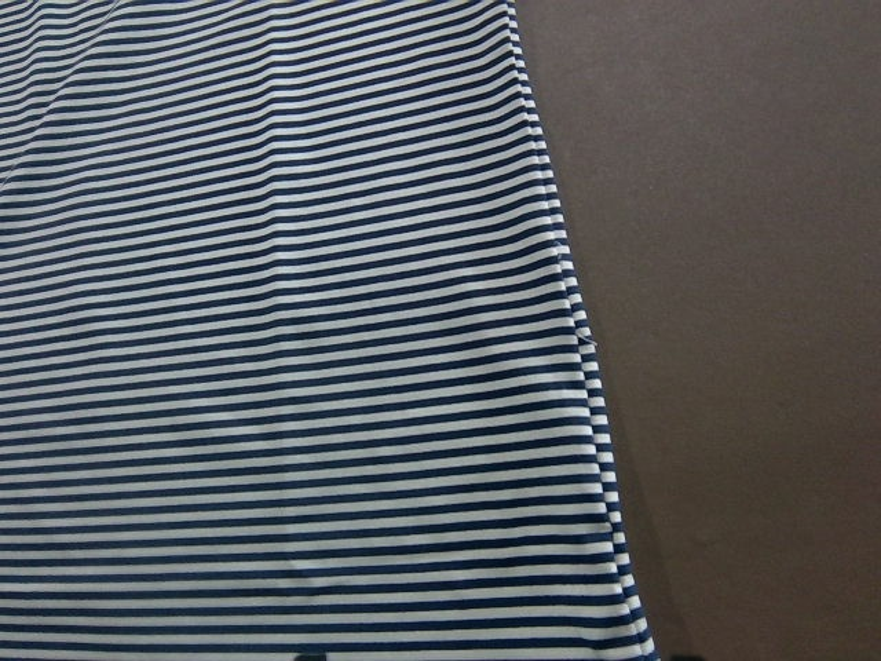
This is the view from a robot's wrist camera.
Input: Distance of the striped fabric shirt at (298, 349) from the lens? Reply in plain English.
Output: I'd estimate 25 centimetres.
